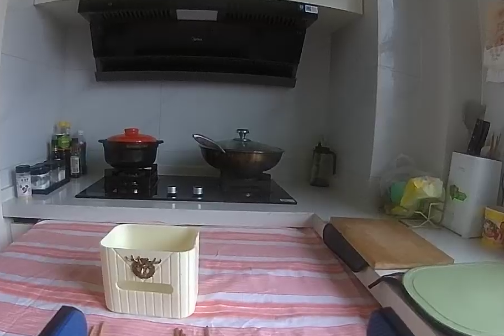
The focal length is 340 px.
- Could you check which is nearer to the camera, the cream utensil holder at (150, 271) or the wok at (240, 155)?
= cream utensil holder
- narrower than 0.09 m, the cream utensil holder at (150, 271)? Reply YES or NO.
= NO
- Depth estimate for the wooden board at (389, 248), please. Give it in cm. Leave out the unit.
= 68.3
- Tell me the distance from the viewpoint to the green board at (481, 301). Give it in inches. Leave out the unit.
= 17.8
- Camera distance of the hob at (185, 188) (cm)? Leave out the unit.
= 123.8
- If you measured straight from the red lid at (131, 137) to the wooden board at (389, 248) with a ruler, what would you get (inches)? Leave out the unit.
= 36.7
